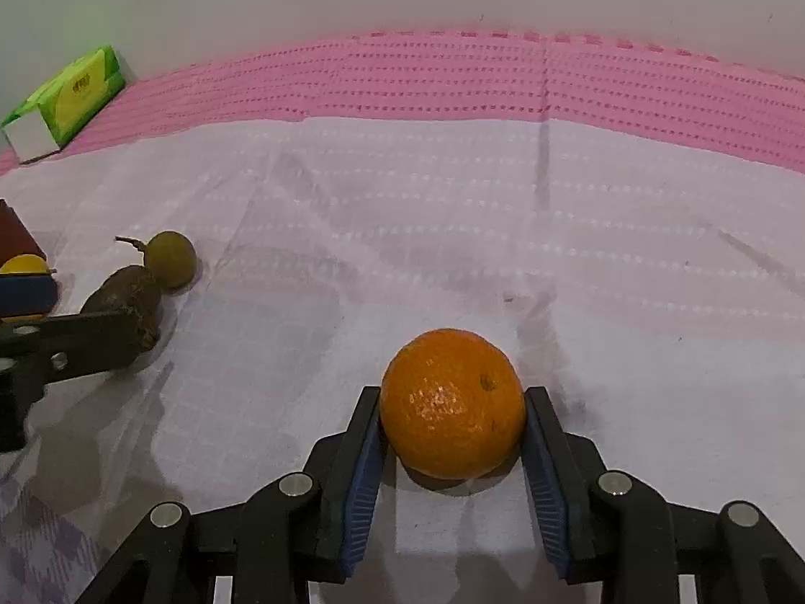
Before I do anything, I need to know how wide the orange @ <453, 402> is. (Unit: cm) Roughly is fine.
About 4 cm
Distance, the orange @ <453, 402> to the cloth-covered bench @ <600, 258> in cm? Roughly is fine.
About 9 cm
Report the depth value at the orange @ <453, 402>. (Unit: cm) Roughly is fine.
About 10 cm
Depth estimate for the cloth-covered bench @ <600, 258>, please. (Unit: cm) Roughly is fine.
About 16 cm
